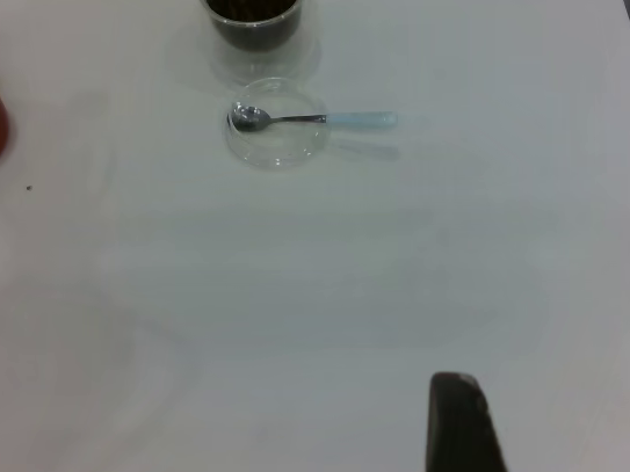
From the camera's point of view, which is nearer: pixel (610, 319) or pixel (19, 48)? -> pixel (610, 319)
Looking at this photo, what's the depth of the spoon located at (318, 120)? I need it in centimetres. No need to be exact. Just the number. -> 59
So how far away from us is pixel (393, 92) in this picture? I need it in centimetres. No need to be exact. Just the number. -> 60
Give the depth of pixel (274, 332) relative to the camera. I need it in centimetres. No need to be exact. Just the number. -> 50
